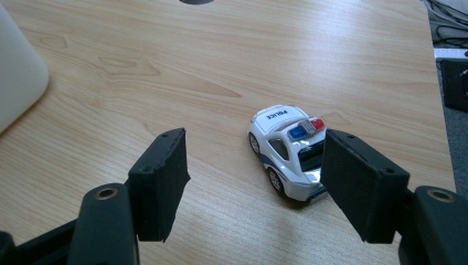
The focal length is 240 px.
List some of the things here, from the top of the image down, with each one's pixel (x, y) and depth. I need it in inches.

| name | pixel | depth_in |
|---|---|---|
| white plastic object | [23, 74] | 6.5 |
| white toy police car | [288, 141] | 5.0 |

